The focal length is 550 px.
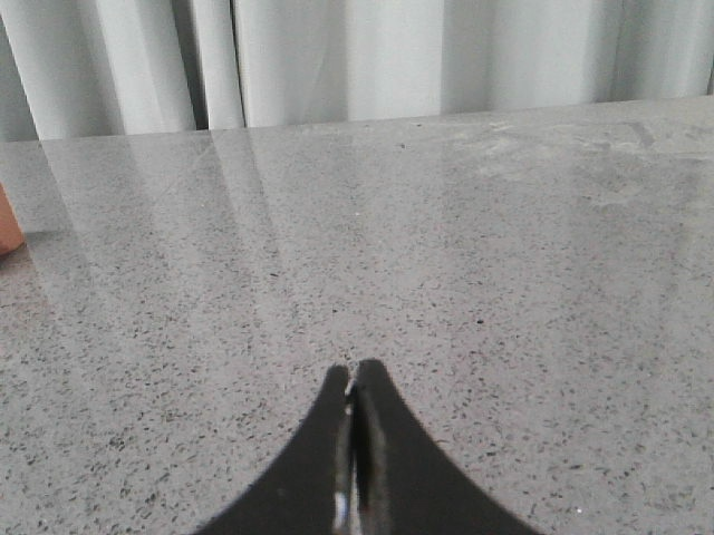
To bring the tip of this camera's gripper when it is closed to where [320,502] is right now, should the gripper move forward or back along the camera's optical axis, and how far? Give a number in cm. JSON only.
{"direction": "back", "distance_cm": 5.0}

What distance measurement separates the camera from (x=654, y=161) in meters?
0.448

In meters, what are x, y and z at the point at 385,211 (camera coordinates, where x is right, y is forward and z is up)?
(0.024, 0.402, 0.032)

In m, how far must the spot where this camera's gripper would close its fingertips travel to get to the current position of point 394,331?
0.153

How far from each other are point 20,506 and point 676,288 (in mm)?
304

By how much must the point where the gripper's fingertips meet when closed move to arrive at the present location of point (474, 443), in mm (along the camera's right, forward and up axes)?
(42, 87, -38)

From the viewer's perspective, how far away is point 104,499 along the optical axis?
0.195 meters

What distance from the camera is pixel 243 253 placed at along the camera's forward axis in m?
0.356

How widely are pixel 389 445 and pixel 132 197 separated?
1.440 feet

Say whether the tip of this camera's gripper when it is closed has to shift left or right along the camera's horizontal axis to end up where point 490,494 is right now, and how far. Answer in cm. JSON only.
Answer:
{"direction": "right", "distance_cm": 4.3}

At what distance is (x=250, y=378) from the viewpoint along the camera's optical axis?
0.806ft

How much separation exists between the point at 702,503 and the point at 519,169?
1.053 feet

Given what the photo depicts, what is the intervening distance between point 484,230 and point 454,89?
32.1cm

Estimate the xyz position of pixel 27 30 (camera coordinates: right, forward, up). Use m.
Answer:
(-0.362, 0.615, 0.249)

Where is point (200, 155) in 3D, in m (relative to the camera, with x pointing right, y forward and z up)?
(-0.156, 0.562, 0.101)

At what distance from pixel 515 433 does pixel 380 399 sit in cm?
13.1

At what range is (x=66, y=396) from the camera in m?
0.245

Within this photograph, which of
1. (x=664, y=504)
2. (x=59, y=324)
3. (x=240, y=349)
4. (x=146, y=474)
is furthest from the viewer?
(x=59, y=324)

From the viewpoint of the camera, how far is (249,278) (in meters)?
0.327

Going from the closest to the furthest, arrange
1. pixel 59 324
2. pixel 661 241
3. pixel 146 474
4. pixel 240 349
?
pixel 146 474
pixel 240 349
pixel 59 324
pixel 661 241

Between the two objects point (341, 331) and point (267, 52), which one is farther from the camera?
point (267, 52)

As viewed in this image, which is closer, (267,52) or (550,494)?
(550,494)

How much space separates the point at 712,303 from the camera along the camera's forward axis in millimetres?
268

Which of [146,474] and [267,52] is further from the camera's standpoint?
[267,52]

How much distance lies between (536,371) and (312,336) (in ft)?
0.342

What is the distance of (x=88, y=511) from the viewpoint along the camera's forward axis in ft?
0.627

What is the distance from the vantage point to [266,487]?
71mm
